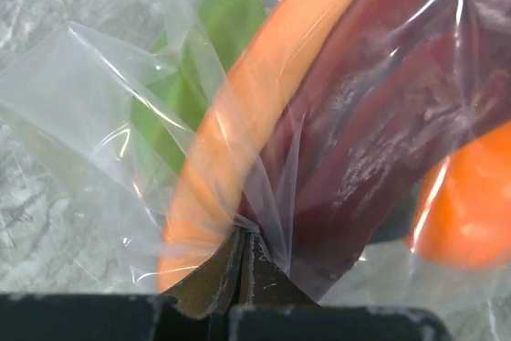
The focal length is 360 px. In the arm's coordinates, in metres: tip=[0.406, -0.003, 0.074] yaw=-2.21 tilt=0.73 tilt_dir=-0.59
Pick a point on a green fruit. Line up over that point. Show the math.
Green fruit: pixel (185, 91)
Spot straight below the gripper: (250, 225)
Error right in the image ≈ -0.038 m
Error up in the image ≈ 0.065 m
Image right, in the arm's axes = (cos(yaw), sin(yaw)) = (cos(-2.21), sin(-2.21)) = (-0.597, -0.803)
Image up, in the arm's axes = (-sin(yaw), cos(yaw)) = (0.803, -0.597)
Move = error right × image right + error up × image up = -0.038 × (-0.597, -0.803) + 0.065 × (0.803, -0.597) = (0.075, -0.008) m
Target = tip + move = (0.406, -0.003) + (0.075, -0.008) = (0.481, -0.011) m
Length of the move = √(0.075² + (-0.008)²) = 0.075 m
Already lined up (within 0.02 m)? 0.075 ≥ 0.02, so no
